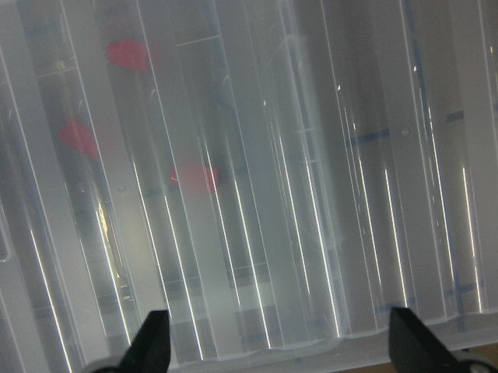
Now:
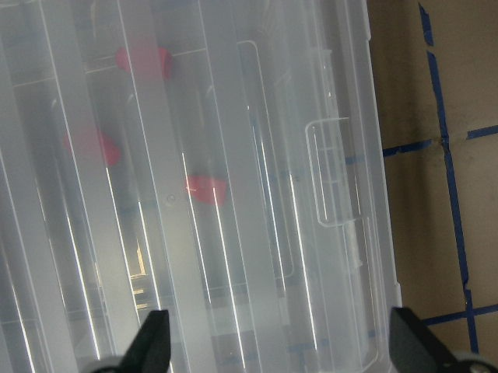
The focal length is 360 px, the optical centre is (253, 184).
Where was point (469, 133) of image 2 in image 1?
[448, 116]
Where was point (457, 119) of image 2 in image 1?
[438, 103]
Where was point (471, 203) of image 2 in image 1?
[453, 185]
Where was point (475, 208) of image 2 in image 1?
[457, 189]
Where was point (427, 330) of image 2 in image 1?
on the gripper
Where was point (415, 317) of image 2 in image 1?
on the gripper
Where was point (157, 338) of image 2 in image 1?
on the gripper
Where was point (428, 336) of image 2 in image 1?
on the gripper
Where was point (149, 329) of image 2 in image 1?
on the gripper
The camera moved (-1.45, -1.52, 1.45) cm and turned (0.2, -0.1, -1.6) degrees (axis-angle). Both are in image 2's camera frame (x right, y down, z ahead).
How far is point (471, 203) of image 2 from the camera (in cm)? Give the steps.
Same point in image 1: (453, 185)
Lens distortion: small
Corrected for the turn = (453, 185) rotated by (-0.2, 0.1, 1.6) degrees = (454, 192)
Shift in x = 454 - 471 = -17 px
Pixels from centre = 454 - 253 = 201 px
Depth = (focal length · move right - pixels from centre · move ahead) / shift = (360 · (-1.45) - 201 · 1.45) / (-17) = (-522 - 291.45) / (-17) = -813.45 / (-17) = 47.9 cm
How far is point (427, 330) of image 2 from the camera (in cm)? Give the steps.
Same point in image 1: it moves with the camera, so can't triangulate
Estimated depth ≈ 12.5 cm
